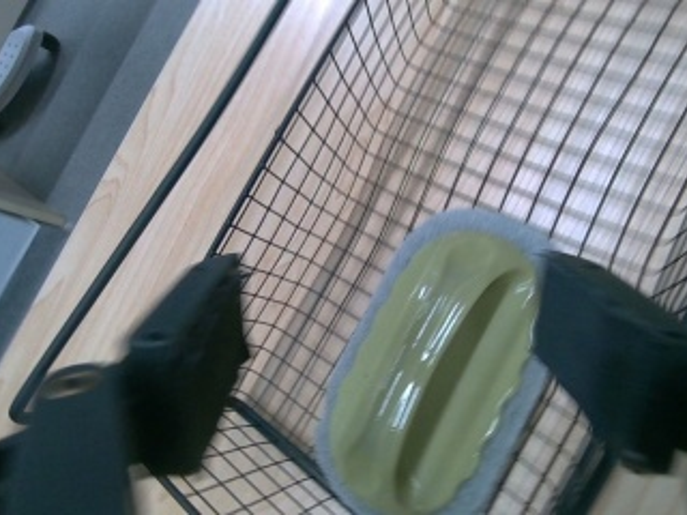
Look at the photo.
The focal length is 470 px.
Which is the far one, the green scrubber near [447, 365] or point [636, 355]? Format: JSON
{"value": "green scrubber near [447, 365]"}
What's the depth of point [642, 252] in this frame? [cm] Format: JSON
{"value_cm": 19.0}
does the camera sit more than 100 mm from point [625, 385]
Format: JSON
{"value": false}
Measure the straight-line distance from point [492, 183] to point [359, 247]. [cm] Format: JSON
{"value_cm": 7.3}
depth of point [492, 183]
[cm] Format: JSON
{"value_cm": 22.2}
